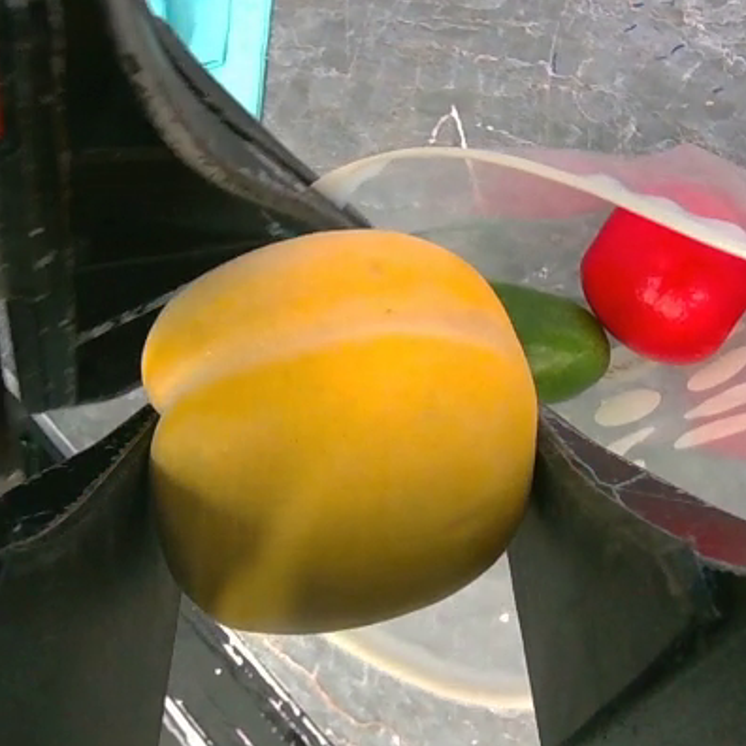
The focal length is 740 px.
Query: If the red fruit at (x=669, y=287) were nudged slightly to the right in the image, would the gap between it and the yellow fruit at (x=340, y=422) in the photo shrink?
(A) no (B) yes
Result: (A)
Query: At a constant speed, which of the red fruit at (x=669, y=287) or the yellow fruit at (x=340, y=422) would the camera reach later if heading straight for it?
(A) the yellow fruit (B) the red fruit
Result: (B)
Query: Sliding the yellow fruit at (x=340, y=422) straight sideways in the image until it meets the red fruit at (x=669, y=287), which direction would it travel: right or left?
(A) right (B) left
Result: (A)
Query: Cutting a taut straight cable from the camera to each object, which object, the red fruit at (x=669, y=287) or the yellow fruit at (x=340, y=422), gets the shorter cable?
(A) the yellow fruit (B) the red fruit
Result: (A)
